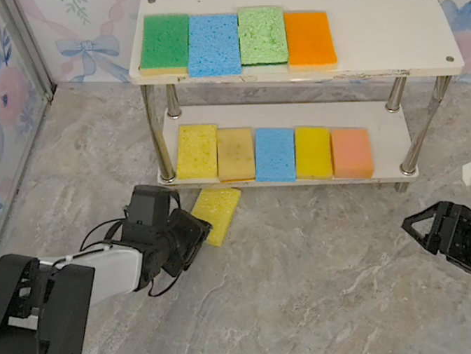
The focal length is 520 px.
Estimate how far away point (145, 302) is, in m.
0.902
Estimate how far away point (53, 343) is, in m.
0.462
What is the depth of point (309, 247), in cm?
97.5
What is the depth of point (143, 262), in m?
0.694
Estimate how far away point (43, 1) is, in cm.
108.7
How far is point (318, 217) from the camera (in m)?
1.013
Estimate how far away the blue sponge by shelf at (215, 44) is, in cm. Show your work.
True span ≈ 7.7 cm
Opposite edges: (189, 46), (241, 43)
Apparent span = √((241 - 189)² + (46 - 43)²) = 52 px
Depth = focal length · true span / apparent span = 520 · 7.7 / 52 = 77.0 cm
